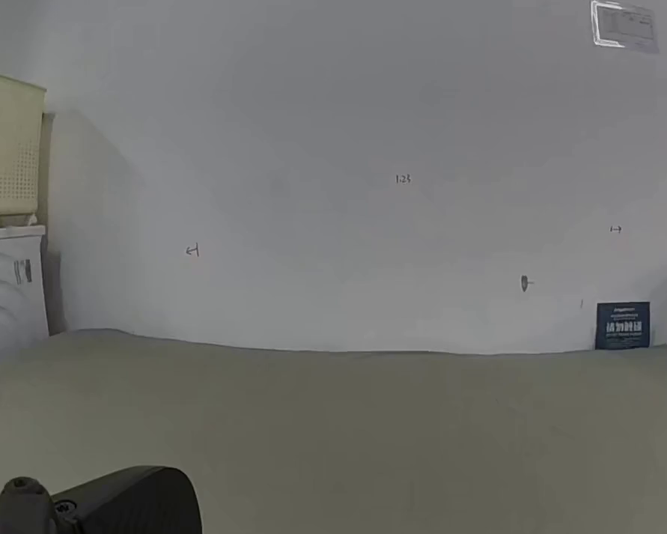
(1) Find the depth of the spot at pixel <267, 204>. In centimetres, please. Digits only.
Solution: 121.3
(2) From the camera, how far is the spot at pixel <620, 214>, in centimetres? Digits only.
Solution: 98.3
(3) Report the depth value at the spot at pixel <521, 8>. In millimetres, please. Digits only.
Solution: 990
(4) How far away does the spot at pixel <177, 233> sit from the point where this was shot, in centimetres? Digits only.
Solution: 129.5
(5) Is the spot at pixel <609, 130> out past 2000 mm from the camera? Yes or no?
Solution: No.
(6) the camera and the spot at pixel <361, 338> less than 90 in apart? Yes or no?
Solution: Yes.
